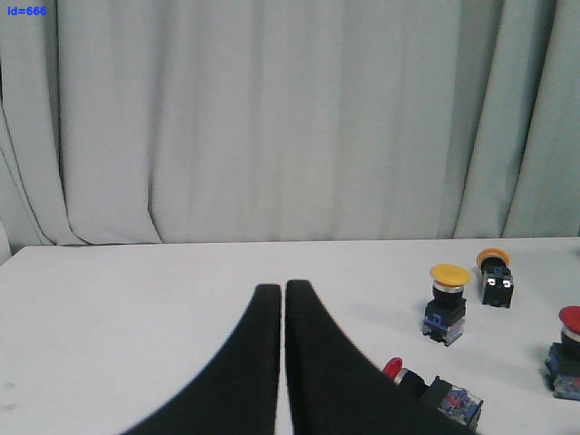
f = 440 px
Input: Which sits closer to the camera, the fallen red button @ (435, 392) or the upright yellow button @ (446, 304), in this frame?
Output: The fallen red button.
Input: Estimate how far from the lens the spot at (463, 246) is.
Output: 0.680 m.
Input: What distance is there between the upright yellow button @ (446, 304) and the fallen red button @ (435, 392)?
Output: 0.115 m.
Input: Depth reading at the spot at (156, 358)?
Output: 0.443 m.
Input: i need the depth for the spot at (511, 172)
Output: 0.666 m.
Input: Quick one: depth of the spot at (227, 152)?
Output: 0.624 m.
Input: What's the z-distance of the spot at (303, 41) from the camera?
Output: 0.574 m.
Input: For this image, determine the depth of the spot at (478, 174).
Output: 0.651 m.
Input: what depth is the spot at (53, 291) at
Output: 0.560 m.
